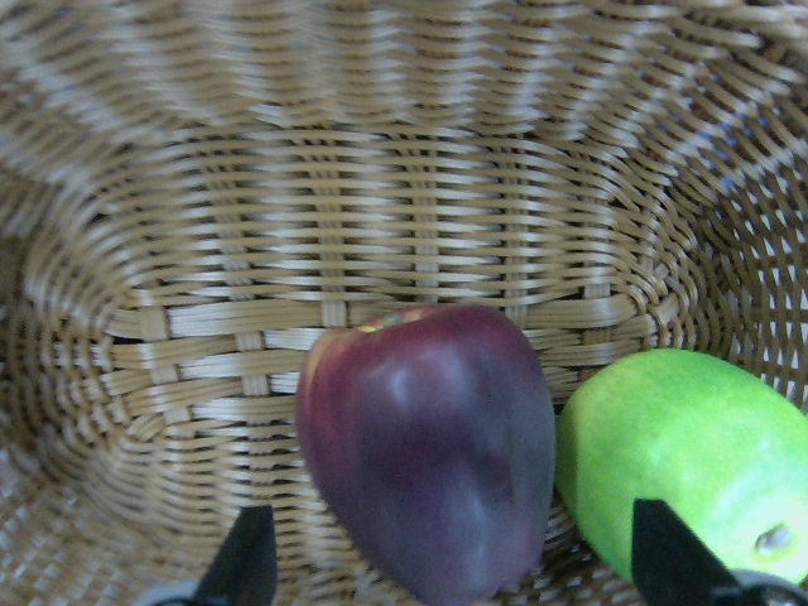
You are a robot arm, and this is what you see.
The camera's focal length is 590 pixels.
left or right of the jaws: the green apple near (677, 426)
right

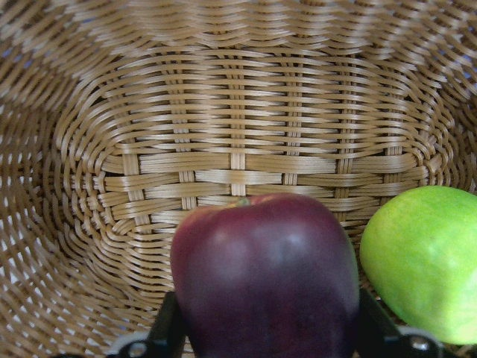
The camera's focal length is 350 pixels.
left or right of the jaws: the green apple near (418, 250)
right

